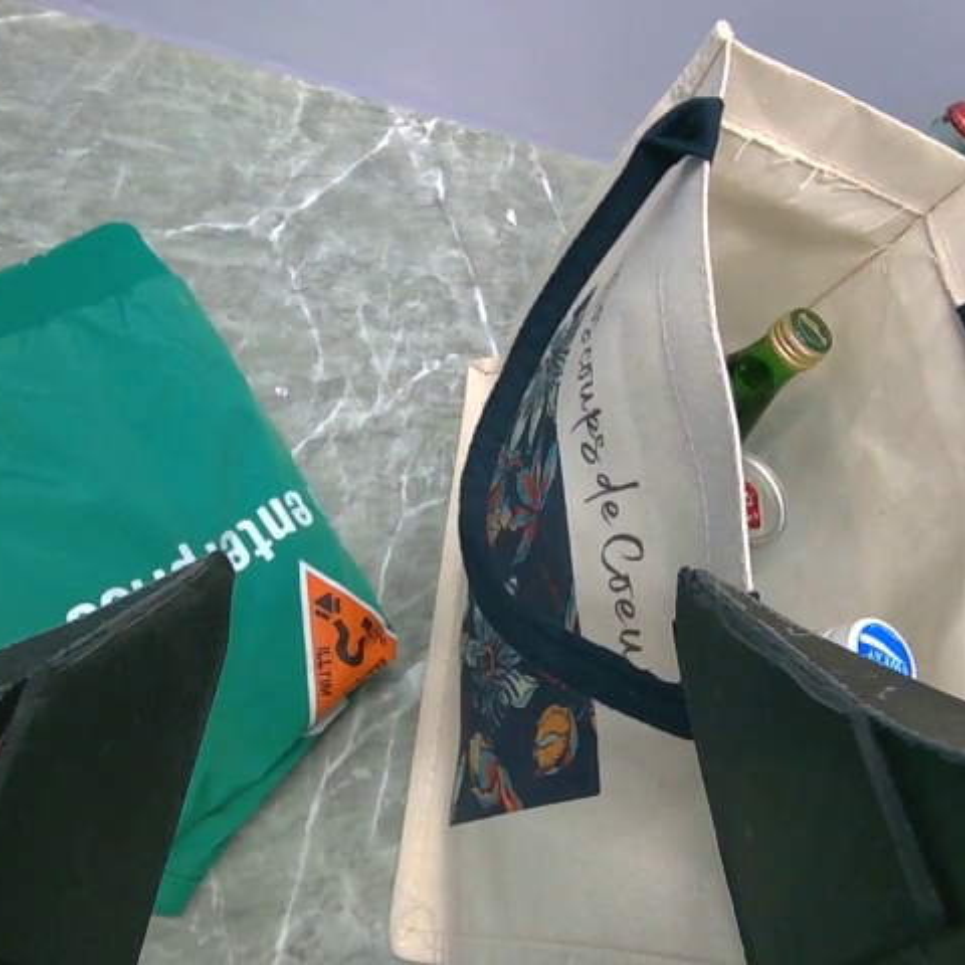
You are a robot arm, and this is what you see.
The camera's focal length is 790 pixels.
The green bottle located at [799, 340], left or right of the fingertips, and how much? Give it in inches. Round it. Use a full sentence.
To be in line with the green bottle located at [799, 340], the fingertips should slide 6 in to the right.
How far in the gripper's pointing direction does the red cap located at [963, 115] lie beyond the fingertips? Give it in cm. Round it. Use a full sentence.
The along-axis distance from the fingertips to the red cap located at [963, 115] works out to 35 cm.
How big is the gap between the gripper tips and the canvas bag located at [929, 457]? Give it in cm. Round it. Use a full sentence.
Distance from the claw tips to the canvas bag located at [929, 457] is estimated at 28 cm.
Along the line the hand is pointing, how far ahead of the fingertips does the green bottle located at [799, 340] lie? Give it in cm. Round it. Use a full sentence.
The forward offset of the green bottle located at [799, 340] from the gripper's fingertips along the tool axis is 21 cm.
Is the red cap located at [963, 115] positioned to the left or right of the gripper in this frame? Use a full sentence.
With the gripper as reference, the red cap located at [963, 115] sits to the right.
